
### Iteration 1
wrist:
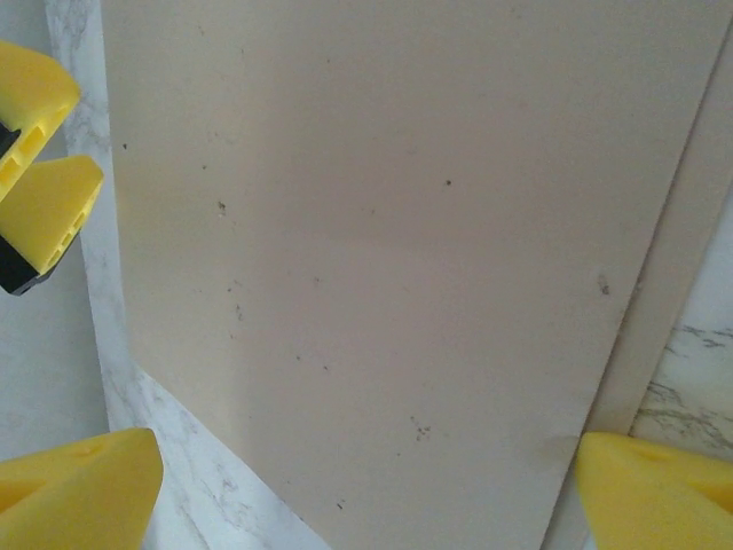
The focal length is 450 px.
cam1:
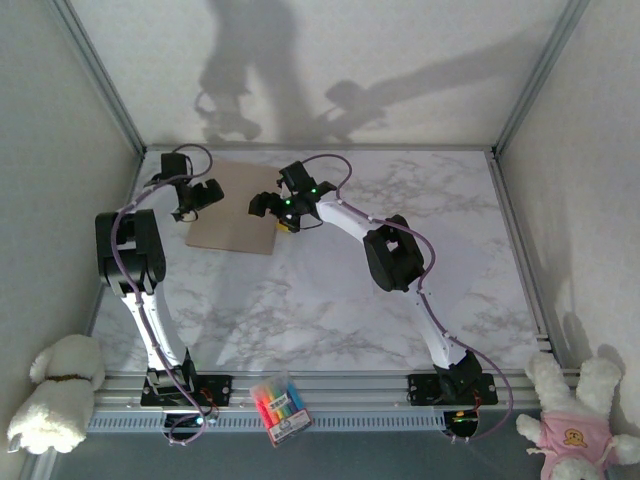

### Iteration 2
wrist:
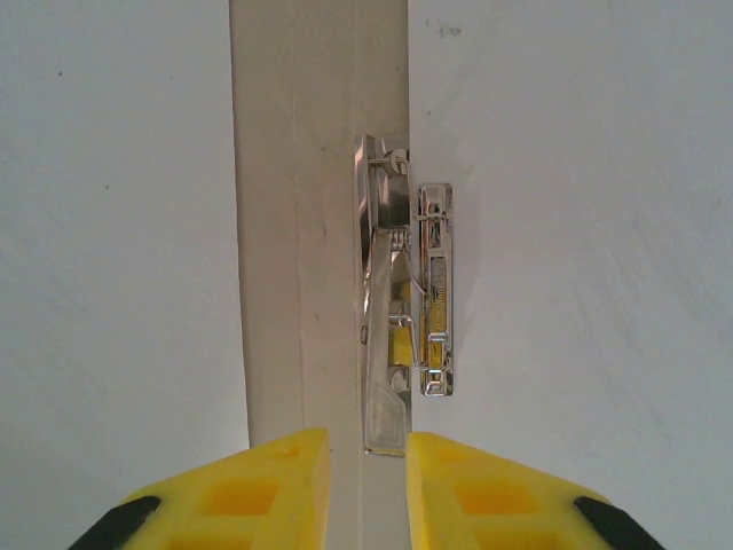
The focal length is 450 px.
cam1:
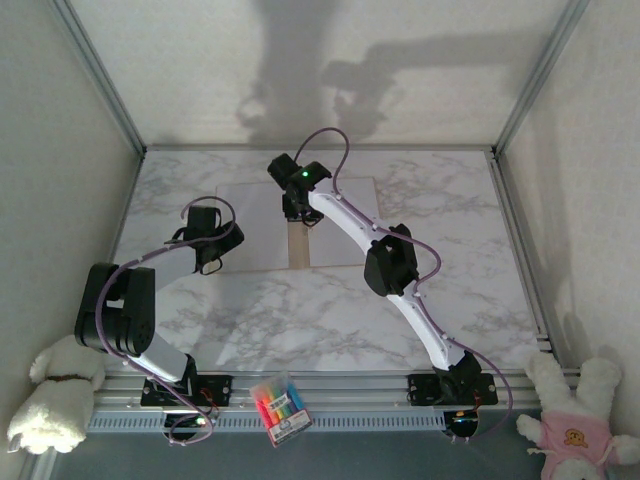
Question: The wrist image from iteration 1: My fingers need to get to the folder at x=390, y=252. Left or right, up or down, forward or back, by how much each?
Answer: 5mm right, 28mm up, 42mm forward

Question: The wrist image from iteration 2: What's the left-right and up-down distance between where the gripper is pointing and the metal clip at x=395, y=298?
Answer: 8mm right, 3mm up

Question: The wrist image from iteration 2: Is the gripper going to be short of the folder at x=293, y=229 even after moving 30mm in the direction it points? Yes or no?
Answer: yes

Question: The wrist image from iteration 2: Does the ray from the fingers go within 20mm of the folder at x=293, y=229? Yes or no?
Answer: no

